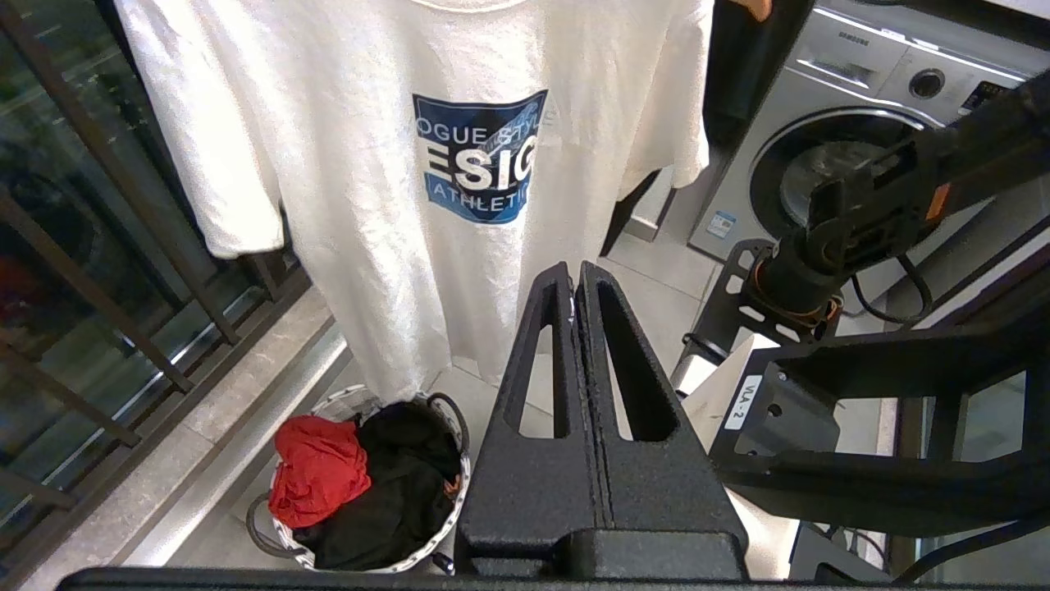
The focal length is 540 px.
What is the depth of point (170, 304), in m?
1.015
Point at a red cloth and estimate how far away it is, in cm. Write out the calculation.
Position in the image: (322, 478)
Edge pixels: (316, 523), (326, 420)
Span in pixels = √((326 − 316)² + (523 − 420)²) = 103 px
Real span ≈ 18.2 cm
Depth = focal length × real span / span in pixels = 540 × 18.2 / 103 = 95.4 cm
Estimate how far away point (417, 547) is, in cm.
97.3
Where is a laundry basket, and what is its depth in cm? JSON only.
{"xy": [351, 405], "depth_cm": 110.3}
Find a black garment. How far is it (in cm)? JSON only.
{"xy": [384, 524], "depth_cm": 96.2}
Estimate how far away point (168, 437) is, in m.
1.114
